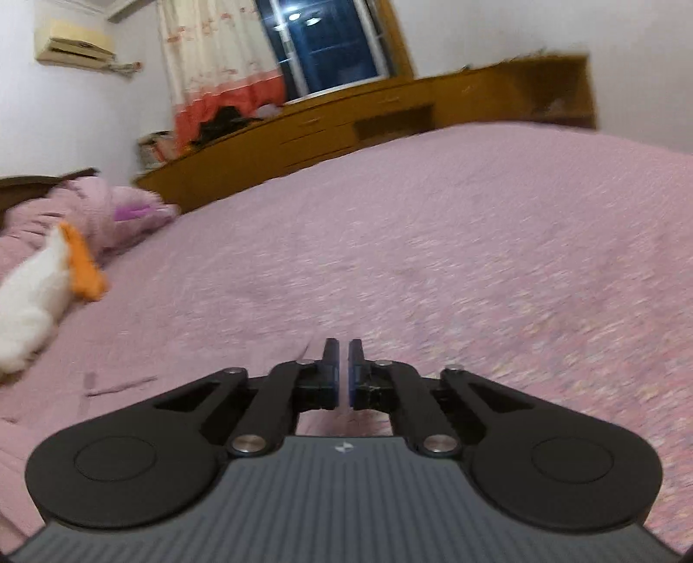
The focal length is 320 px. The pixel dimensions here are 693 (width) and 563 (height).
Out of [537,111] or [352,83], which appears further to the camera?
[352,83]

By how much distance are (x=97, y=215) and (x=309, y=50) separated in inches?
90.25

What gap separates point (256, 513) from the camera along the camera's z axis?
37 millimetres

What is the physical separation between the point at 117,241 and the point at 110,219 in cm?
10.9

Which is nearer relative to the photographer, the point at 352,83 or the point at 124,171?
the point at 124,171

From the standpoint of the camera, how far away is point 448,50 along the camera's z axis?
7.657ft

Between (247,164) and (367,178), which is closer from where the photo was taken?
(367,178)

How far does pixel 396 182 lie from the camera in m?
0.62

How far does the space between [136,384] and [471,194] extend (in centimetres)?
47.2

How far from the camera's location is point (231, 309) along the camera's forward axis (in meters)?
0.34

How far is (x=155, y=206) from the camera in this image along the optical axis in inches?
51.73

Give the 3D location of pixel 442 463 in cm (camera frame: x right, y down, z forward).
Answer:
(1.7, 3.6, 4.9)

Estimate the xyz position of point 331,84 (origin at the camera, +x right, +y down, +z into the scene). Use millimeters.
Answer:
(-146, -1596, 2490)

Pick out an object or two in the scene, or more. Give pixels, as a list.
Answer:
- sweater (43, 423)

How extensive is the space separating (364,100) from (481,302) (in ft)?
7.30

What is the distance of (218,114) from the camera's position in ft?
6.86

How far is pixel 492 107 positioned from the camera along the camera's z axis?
1982mm

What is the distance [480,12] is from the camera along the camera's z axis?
6.820 feet
